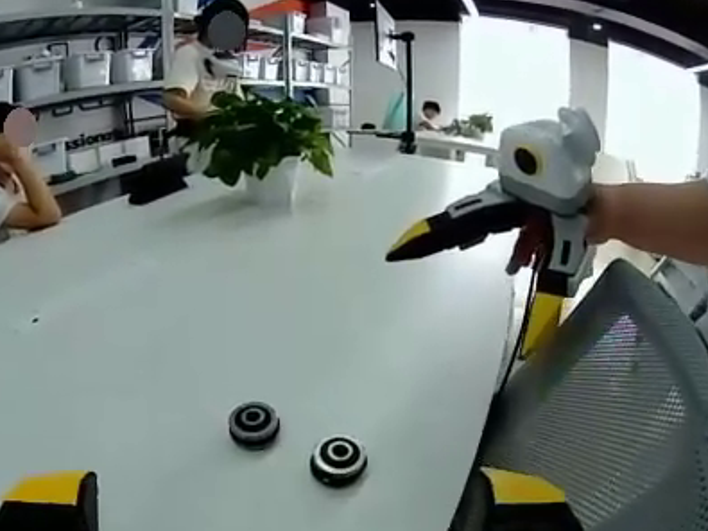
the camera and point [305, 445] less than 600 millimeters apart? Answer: yes
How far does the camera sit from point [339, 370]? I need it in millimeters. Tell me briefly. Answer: The depth is 389 millimeters.
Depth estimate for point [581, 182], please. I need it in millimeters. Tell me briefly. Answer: The camera is 254 millimeters from point [581, 182].
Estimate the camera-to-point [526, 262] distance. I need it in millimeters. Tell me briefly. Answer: Close to 329 millimeters.
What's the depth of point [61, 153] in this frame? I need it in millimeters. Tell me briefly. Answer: Estimated at 1774 millimeters.
